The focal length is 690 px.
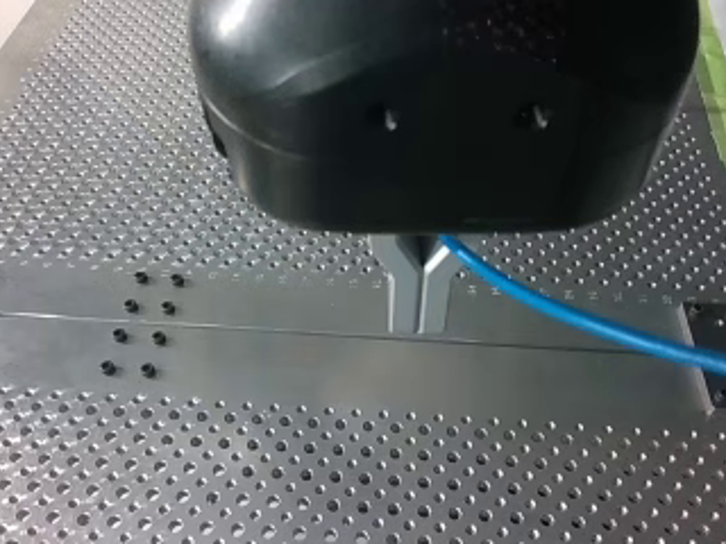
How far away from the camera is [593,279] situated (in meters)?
0.582

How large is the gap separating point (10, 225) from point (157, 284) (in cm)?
15.8

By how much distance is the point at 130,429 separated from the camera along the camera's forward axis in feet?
1.588

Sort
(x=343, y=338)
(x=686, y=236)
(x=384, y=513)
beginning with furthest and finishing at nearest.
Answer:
(x=686, y=236) > (x=343, y=338) > (x=384, y=513)

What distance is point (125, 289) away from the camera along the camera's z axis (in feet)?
1.870

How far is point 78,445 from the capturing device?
0.476 metres

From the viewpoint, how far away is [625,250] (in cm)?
60.5

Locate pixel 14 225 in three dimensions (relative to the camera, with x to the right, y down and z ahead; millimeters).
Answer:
(-309, -41, 617)

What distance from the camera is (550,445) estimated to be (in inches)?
18.92

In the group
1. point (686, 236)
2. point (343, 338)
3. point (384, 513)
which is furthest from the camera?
point (686, 236)

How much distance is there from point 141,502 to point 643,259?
0.446 metres

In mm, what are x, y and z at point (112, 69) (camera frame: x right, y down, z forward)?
(-280, -227, 781)

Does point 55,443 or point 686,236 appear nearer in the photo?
point 55,443

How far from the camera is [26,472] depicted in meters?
0.466

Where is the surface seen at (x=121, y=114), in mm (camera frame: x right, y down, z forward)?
(-252, -164, 727)

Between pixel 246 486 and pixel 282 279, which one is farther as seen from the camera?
pixel 282 279

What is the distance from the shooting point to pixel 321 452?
474 millimetres

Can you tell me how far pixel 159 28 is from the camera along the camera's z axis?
839 millimetres

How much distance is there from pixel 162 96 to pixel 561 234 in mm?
443

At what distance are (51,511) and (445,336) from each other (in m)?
0.304

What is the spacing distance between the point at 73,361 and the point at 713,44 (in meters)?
0.782

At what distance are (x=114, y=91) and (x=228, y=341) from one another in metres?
0.368
